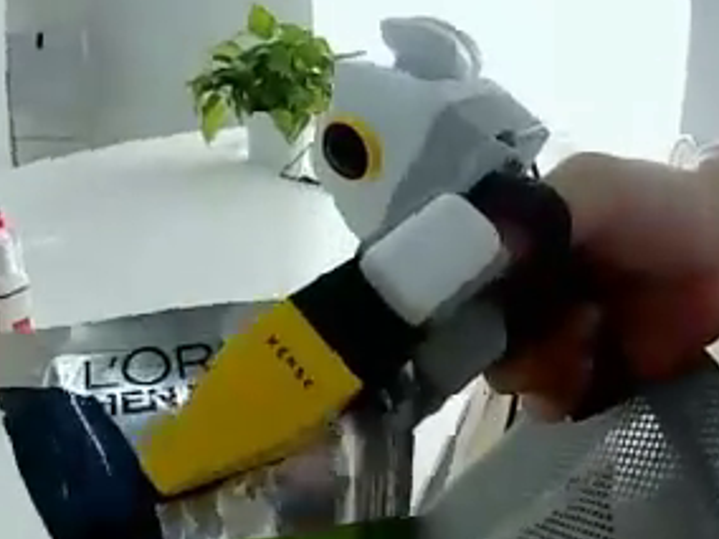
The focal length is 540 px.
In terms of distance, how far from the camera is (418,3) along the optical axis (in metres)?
2.380

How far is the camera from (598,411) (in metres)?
0.188

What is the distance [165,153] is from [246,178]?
1.241 feet

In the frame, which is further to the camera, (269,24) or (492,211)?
(269,24)

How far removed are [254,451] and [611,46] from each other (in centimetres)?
262.8

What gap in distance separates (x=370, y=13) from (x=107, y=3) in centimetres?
162.1

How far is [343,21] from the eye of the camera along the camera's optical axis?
251.8cm

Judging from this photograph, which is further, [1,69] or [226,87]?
[1,69]

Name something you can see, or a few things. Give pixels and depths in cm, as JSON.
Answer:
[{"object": "potted plant", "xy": [269, 72], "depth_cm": 110.6}]

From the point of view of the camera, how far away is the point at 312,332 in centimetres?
11.0

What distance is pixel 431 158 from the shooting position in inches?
6.80

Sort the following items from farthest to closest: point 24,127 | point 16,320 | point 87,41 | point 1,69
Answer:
point 24,127
point 87,41
point 1,69
point 16,320

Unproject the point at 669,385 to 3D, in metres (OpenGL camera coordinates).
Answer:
(0.125, -0.037, -0.182)

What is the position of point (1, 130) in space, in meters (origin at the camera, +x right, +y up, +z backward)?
(-1.938, 0.908, -2.479)

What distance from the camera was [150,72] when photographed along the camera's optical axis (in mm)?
2848

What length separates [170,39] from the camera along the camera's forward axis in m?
2.761

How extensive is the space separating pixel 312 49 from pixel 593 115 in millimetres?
1648

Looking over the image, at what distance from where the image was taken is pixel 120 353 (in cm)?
10.8
